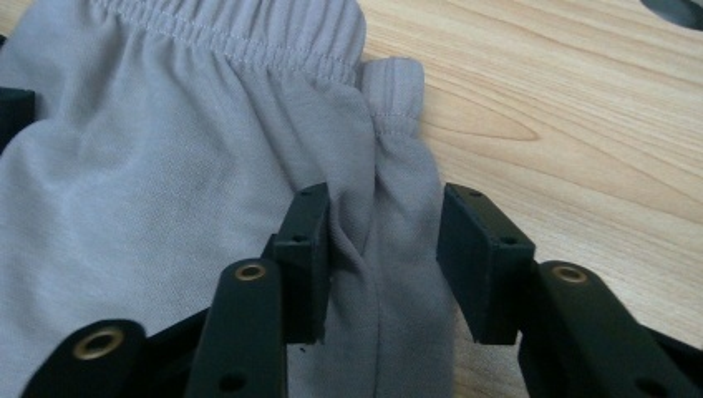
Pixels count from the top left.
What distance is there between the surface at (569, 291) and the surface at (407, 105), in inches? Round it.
about 3 in
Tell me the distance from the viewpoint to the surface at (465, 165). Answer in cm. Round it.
about 12 cm
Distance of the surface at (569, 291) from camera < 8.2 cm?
yes
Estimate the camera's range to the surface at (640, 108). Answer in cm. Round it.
about 13 cm
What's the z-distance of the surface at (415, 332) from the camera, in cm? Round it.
about 9 cm
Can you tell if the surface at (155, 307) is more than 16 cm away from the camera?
no
